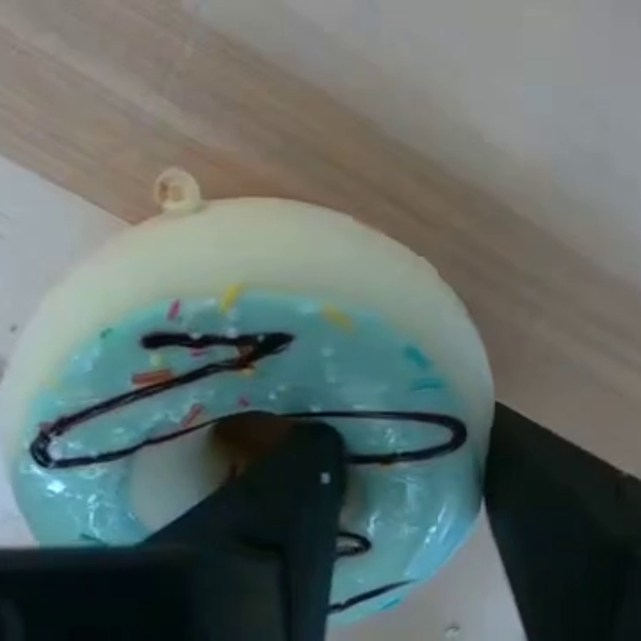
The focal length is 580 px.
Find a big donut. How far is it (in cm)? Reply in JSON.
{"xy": [248, 308], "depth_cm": 7.9}
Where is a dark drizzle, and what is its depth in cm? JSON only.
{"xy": [259, 346], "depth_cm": 8.1}
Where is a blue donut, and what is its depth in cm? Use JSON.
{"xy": [203, 358], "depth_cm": 8.2}
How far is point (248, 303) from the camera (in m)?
0.079
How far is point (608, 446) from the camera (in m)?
0.122
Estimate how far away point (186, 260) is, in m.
0.081
